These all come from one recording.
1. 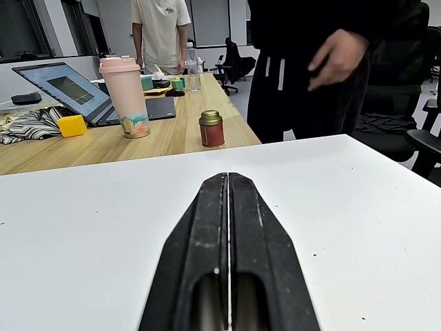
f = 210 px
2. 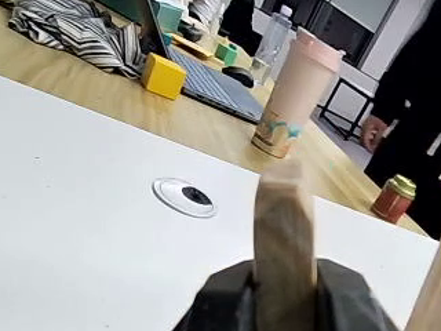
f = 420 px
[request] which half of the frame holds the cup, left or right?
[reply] Right.
